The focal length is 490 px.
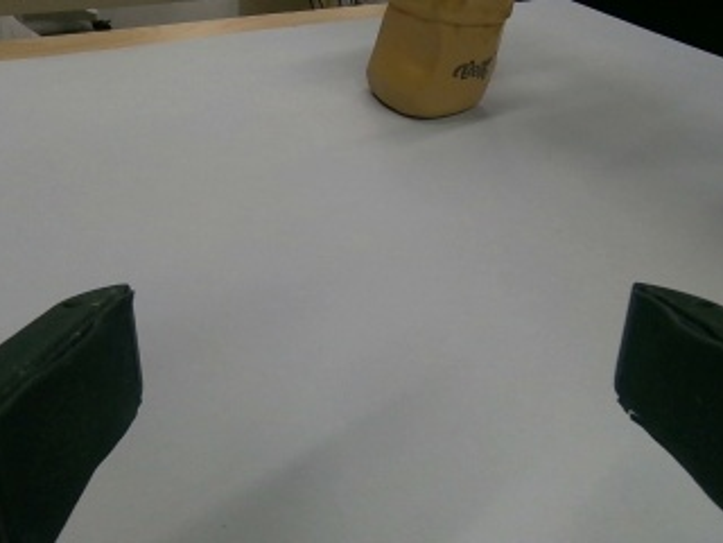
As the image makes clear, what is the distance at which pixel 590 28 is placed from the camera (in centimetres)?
54.8

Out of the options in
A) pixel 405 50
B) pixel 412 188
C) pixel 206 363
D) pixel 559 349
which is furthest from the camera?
pixel 405 50

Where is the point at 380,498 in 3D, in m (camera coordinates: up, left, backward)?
(-0.066, -0.005, -0.144)

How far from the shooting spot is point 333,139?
29.4cm

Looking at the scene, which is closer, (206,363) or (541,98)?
(206,363)

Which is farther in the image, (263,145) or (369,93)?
(369,93)

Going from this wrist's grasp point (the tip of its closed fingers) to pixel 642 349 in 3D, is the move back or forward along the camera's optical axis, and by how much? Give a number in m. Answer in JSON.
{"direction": "back", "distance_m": 0.027}

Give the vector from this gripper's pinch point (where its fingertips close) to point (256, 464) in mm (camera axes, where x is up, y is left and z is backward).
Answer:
(-50, 33, -30)

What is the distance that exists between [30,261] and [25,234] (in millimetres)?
18

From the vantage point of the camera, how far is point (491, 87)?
38.7cm

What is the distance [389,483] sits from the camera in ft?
0.48

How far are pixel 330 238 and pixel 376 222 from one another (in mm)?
27

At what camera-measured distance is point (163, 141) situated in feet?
0.87

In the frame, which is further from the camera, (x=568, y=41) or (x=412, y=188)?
(x=568, y=41)

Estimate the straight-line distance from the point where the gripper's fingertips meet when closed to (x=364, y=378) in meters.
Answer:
0.07

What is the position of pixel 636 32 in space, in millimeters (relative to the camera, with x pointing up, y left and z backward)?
(264, -302, -562)

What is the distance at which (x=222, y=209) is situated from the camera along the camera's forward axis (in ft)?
0.75

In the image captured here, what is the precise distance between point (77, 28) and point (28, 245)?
201.4cm

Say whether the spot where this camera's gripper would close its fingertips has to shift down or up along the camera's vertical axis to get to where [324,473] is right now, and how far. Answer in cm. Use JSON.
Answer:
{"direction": "down", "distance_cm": 5.3}

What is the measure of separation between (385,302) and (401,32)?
0.624 ft

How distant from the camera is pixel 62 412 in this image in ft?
0.21

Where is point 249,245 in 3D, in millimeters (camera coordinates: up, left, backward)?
(11, 50, -214)

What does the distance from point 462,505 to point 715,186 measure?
28.4cm

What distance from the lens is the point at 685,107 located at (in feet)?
1.36

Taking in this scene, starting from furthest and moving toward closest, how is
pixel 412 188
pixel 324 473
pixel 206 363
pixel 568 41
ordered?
pixel 568 41
pixel 412 188
pixel 206 363
pixel 324 473

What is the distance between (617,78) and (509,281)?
0.32 metres

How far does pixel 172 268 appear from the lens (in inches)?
7.74
